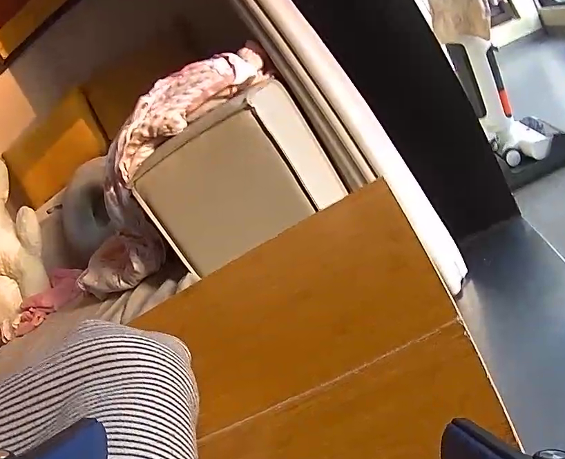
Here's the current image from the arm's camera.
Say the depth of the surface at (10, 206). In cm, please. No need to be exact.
163 cm
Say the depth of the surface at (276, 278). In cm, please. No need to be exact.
40 cm
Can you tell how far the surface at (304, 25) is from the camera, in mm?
1084 mm
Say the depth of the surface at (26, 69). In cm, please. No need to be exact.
161 cm
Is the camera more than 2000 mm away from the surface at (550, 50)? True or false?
True
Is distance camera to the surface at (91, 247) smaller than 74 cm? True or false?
False
